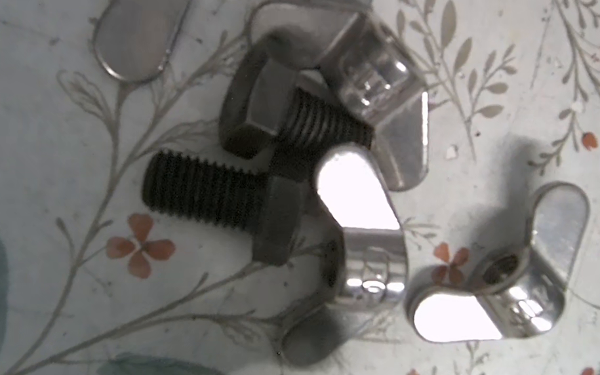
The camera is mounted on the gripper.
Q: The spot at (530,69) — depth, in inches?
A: 5.0 in or so.
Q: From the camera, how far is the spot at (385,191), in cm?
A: 10.1 cm.
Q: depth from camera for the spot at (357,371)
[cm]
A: Somewhere near 12.1 cm.
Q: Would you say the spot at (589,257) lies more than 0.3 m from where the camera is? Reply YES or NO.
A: NO
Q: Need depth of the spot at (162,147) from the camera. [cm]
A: The camera is 10.5 cm from the spot at (162,147).
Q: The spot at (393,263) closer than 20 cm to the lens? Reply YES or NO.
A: YES
